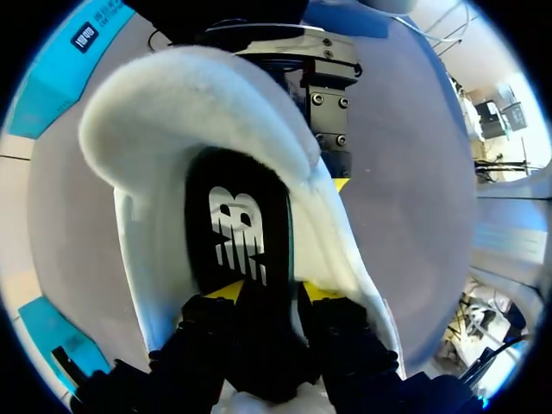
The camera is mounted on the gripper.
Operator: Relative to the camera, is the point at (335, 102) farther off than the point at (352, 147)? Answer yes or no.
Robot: No.
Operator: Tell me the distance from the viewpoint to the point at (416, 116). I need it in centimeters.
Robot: Looks like 14.3 cm.
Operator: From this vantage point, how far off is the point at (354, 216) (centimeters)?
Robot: Roughly 14.1 cm.
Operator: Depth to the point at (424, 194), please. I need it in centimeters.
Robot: I'd estimate 14.6 cm.
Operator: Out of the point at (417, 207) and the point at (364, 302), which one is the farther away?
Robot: That would be the point at (417, 207).
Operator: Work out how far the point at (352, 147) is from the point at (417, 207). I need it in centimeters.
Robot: Best guess: 9.5 cm.
